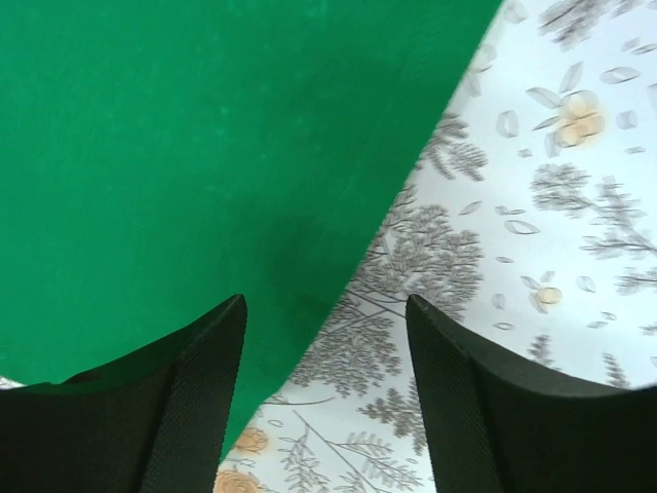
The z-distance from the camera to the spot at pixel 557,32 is 0.128 meters.
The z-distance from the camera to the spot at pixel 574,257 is 0.154 meters.
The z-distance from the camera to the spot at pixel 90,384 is 0.068 meters.
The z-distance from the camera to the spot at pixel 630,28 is 0.125 meters.
